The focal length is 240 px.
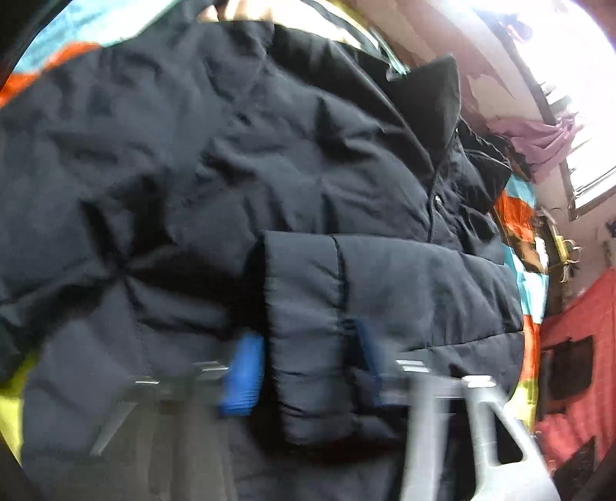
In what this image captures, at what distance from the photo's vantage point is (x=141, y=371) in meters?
0.093

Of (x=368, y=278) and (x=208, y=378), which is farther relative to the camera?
(x=368, y=278)

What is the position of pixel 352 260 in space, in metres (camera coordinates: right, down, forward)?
(0.019, 0.000, 0.104)

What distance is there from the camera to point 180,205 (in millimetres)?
101

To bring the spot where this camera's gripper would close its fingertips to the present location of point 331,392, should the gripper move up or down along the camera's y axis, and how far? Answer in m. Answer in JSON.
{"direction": "down", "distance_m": 0.022}

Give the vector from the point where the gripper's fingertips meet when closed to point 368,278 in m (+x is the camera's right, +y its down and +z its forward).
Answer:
(0.027, -0.026, -0.025)

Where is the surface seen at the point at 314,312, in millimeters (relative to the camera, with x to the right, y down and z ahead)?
(2, 22, 98)

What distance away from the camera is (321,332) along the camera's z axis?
0.096 m

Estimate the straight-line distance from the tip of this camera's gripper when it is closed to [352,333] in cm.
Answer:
3.8

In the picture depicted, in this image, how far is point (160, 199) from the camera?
95mm

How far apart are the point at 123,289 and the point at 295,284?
0.093 m

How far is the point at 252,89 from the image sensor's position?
0.393ft

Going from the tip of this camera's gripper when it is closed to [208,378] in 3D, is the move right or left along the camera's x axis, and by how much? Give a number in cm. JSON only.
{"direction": "left", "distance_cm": 3.3}

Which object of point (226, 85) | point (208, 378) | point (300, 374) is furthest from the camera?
point (226, 85)

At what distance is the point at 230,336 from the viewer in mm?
112

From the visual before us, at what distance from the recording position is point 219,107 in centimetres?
11.2

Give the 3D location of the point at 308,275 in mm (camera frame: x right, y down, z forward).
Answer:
(0, 7, 100)

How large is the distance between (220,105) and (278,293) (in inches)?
4.52

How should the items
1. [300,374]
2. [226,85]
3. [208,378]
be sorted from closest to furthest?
[208,378] → [300,374] → [226,85]

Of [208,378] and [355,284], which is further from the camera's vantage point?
[355,284]

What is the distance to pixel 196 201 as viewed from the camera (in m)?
0.106

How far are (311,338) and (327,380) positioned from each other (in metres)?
0.020

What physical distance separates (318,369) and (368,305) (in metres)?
0.036

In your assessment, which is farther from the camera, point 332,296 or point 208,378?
point 332,296

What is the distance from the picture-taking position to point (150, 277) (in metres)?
0.098

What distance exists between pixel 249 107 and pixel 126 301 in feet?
0.436

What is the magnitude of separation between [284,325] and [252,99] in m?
0.133
